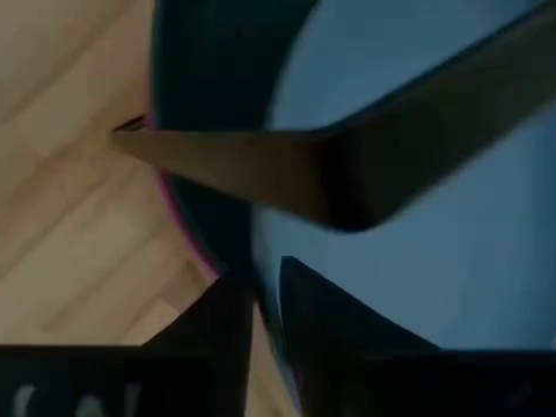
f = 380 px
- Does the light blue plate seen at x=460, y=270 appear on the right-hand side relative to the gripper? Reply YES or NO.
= YES
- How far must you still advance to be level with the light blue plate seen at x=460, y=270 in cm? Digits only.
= 6.7
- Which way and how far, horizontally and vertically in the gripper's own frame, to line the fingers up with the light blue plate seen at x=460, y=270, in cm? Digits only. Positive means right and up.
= (10.0, -3.5)
